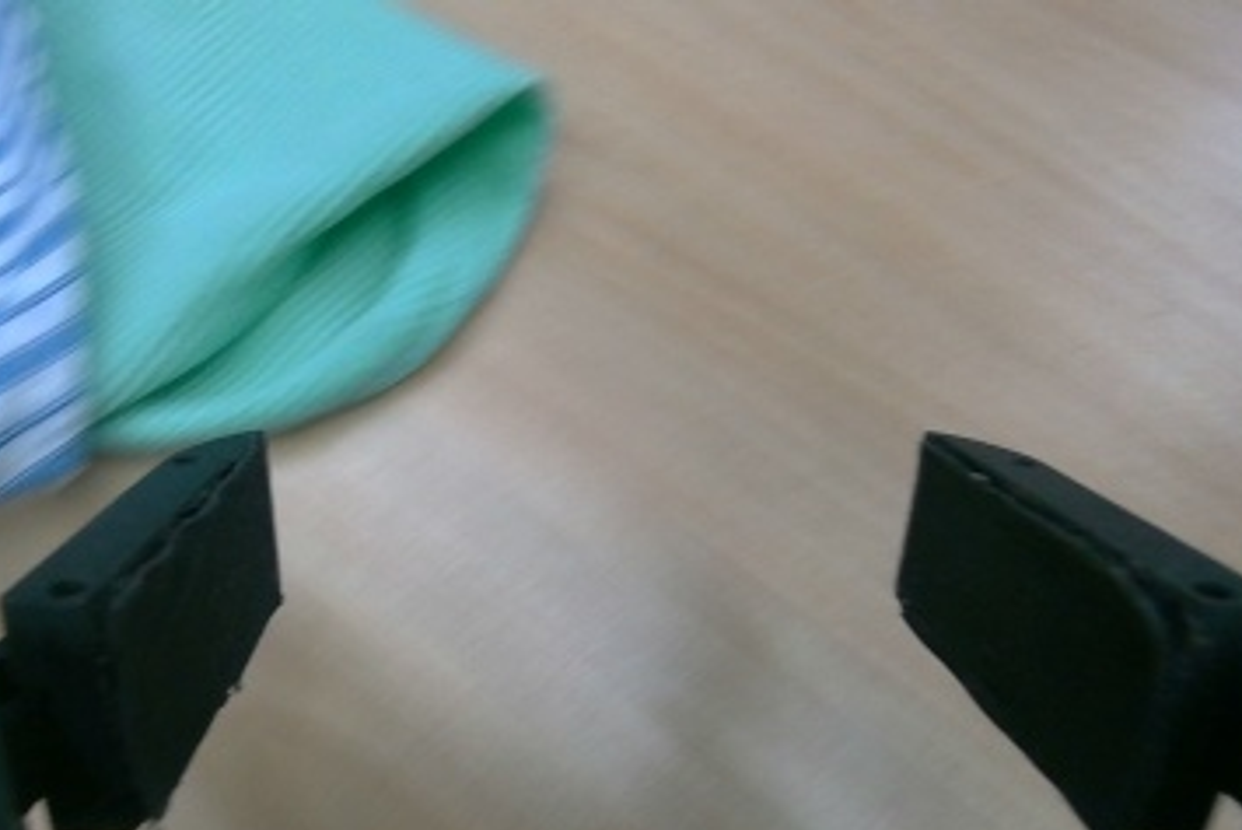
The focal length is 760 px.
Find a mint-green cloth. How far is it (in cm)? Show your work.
Position in the image: (309, 141)
Endpoints: (89, 225), (543, 160)
Apparent size = sqrt((543 - 89)^2 + (225 - 160)^2) = 459 px
Real size ≈ 8.9 cm
Distance = focal length * real size / apparent size = 760 * 8.9 / 459 = 14.7 cm
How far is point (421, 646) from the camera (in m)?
0.123
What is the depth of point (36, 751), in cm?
6.2
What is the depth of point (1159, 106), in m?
0.191
